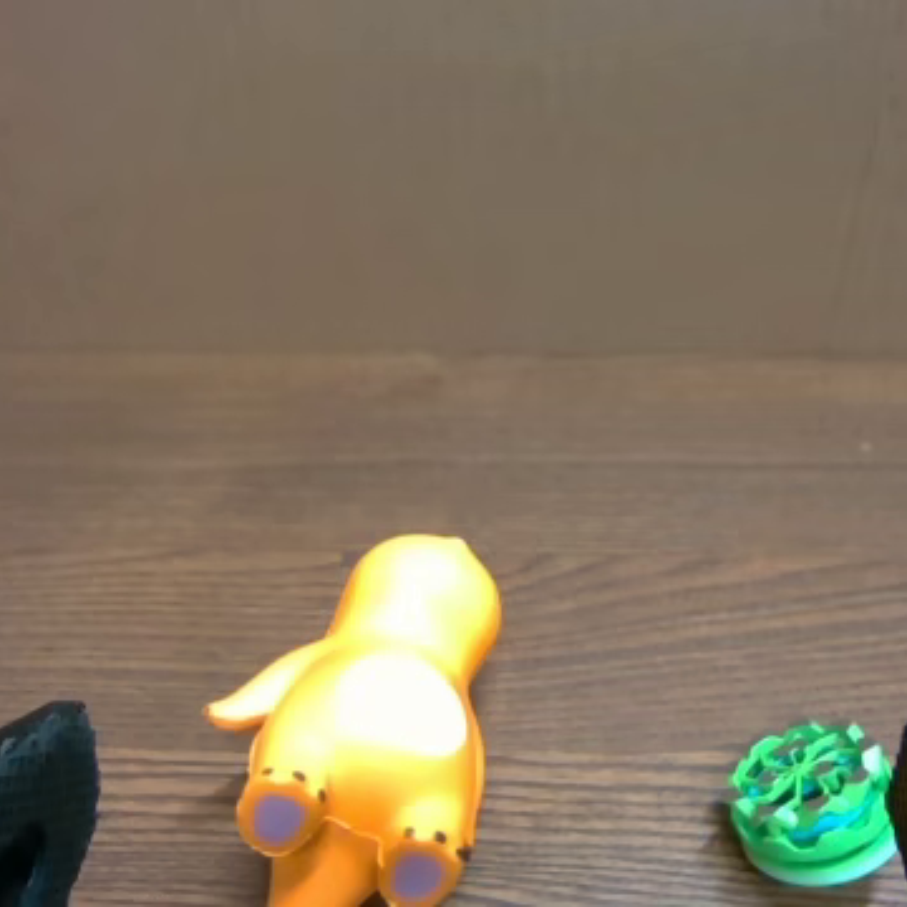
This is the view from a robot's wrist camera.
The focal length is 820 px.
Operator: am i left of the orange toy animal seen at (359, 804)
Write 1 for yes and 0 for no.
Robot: 0
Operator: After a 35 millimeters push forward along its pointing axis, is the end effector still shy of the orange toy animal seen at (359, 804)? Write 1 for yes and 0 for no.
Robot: 1
